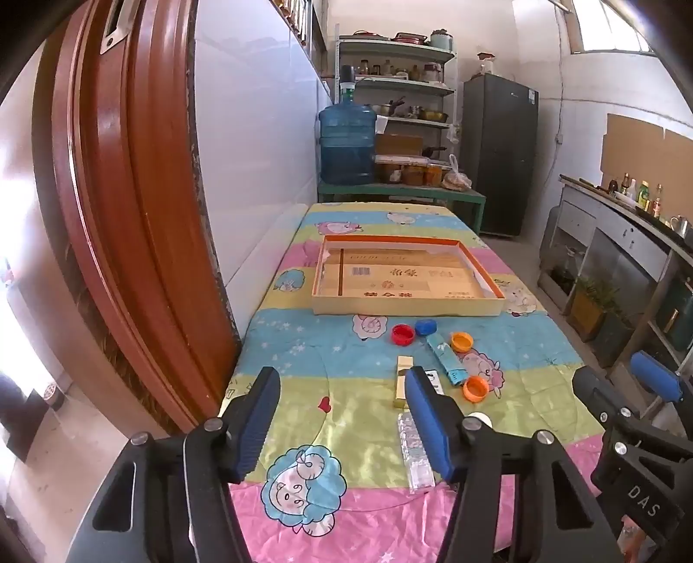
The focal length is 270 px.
(1) Is the separation between the spot at (422, 266) and the camera under 1000 millimeters? (yes/no)
Solution: yes
(2) Tell me the distance from the viewpoint to the spot at (417, 441). Answer in a sentence.
Solution: It's roughly 225 millimeters from the lens.
(3) How far is the spot at (526, 290) from me, looking through this camera? Answer in a sentence.
Solution: It's 447 millimeters away.
(4) How far from the camera would you say the spot at (511, 159) is? Tell me briefly.
Solution: Roughly 1655 millimeters.
